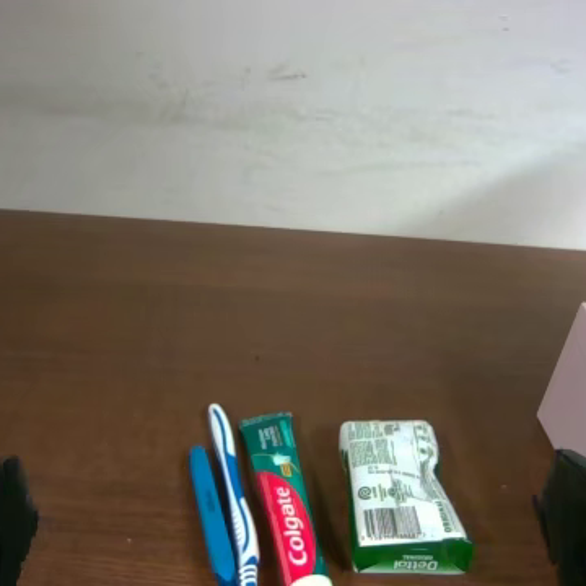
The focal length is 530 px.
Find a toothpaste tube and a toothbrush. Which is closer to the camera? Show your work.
Toothpaste tube: pixel (266, 430), depth: about 32.8 cm
Toothbrush: pixel (244, 531), depth: about 26.3 cm
Depths: 26.3 < 32.8
Answer: toothbrush
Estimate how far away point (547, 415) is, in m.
0.352
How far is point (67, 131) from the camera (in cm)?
59.6
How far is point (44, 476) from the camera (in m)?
0.302
